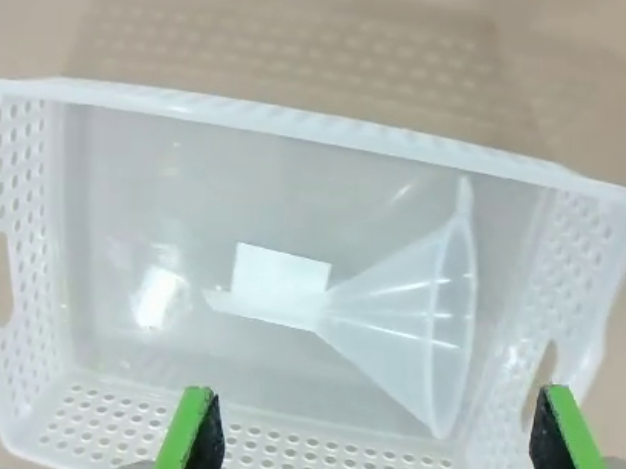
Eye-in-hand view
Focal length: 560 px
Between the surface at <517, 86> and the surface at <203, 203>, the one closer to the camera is the surface at <517, 86>.
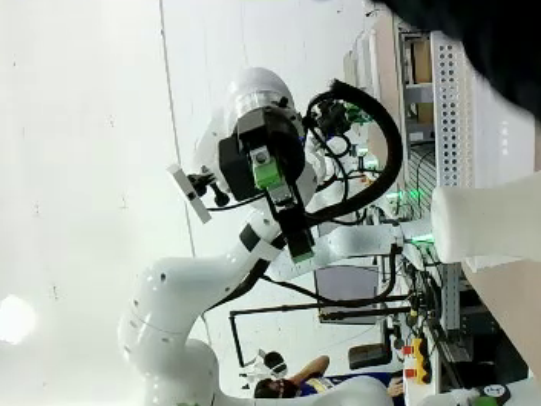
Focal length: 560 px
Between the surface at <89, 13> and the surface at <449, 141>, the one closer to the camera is the surface at <449, 141>.
